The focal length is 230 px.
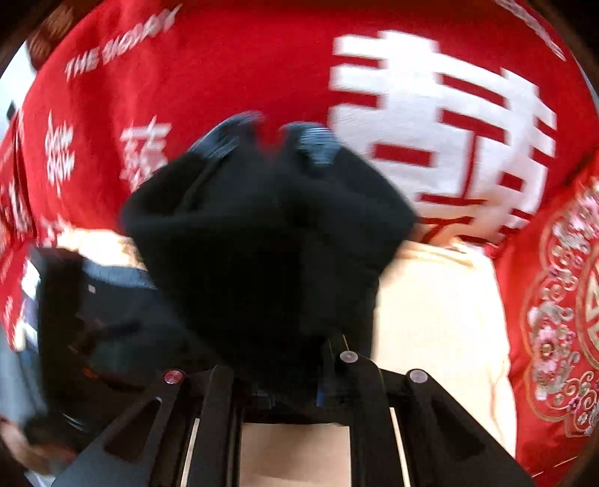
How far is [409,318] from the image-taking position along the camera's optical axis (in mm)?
251

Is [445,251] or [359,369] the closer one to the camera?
[359,369]

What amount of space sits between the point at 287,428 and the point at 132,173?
45.4 centimetres

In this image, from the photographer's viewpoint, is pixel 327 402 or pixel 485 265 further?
pixel 485 265

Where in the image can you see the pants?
(262,232)

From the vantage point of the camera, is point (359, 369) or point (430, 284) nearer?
point (359, 369)

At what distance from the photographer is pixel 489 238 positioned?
29.0 centimetres

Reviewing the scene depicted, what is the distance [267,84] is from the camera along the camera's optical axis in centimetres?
21.1

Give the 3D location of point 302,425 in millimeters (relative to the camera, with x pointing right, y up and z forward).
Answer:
(9, -176, 190)

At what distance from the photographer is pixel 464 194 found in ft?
0.784

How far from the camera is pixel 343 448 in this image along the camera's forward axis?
16.9 centimetres

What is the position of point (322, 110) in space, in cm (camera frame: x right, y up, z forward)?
(3.2, 15.9, 21.8)

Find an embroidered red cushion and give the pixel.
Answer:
(554, 318)

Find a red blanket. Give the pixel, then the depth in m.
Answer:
(225, 67), 0.204 m

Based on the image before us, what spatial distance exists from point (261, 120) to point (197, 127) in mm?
92

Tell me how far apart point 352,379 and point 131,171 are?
0.447m

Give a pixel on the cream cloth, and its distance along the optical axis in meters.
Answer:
(442, 307), 0.252 meters

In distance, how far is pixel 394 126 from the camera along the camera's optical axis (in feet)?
0.691

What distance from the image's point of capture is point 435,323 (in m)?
0.241

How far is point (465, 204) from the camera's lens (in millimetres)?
251

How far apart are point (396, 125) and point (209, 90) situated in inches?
9.09
